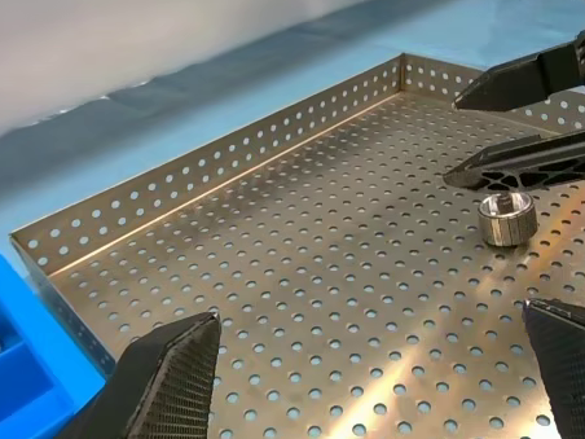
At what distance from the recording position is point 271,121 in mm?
427

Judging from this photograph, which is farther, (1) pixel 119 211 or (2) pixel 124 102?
(2) pixel 124 102

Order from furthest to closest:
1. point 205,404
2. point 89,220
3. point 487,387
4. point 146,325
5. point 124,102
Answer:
point 124,102
point 89,220
point 146,325
point 487,387
point 205,404

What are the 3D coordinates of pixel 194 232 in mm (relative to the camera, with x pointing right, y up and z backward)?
(-65, -9, -345)

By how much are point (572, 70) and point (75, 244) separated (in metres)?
0.326

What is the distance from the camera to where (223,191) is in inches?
15.23

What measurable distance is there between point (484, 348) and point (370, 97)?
0.298m

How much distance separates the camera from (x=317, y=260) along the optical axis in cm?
30.9

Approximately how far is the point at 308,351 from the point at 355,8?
664 millimetres

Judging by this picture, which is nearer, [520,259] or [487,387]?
[487,387]

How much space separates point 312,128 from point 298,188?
0.302 ft

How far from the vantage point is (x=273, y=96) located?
55.6 centimetres

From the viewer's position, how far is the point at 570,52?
28.2cm

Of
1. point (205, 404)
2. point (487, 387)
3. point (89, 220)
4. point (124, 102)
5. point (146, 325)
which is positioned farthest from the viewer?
point (124, 102)

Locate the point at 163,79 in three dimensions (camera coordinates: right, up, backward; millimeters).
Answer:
(-150, 163, -614)

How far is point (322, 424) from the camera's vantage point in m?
0.220

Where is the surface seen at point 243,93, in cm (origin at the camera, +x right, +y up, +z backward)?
(-5.2, 13.7, -56.8)

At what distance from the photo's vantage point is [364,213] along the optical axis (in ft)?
1.116

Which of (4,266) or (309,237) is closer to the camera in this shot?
(4,266)

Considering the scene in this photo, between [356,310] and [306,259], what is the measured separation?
51 mm

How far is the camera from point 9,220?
0.413 m

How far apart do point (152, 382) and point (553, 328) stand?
7.1 cm

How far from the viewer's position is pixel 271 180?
38.8cm
